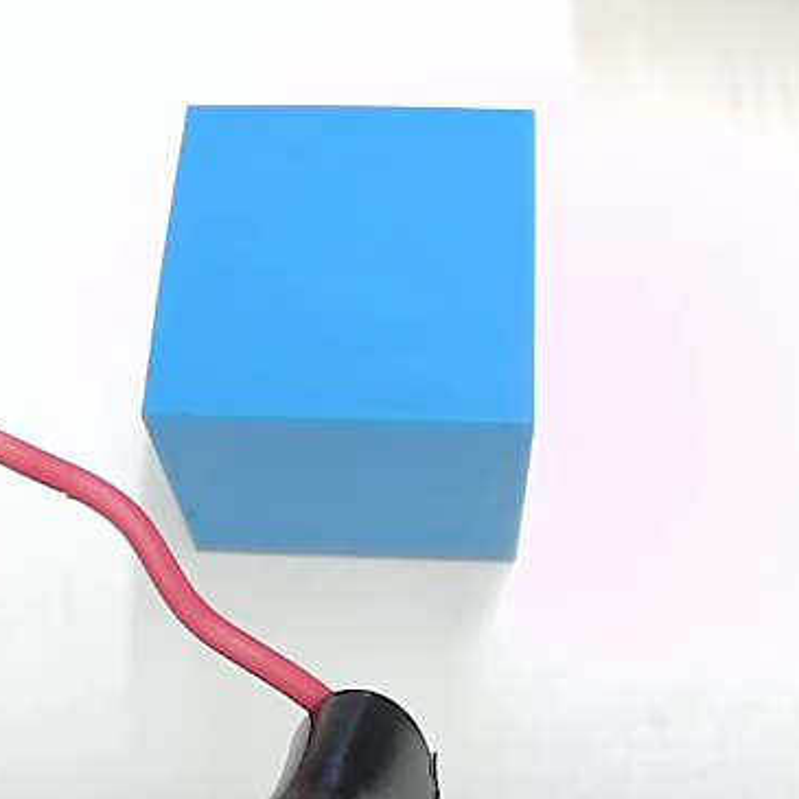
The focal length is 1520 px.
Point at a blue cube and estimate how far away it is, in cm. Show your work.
Position in the image: (338, 406)
Opposite edges: (154, 332), (533, 332)
Size in the image = 533 - 154 = 379 px
Real size ≈ 5.2 cm
Depth = focal length × real size / size in the image = 1520 × 5.2 / 379 = 20.9 cm
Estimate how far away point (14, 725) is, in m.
0.233
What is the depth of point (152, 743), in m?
0.234
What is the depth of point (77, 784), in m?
0.229
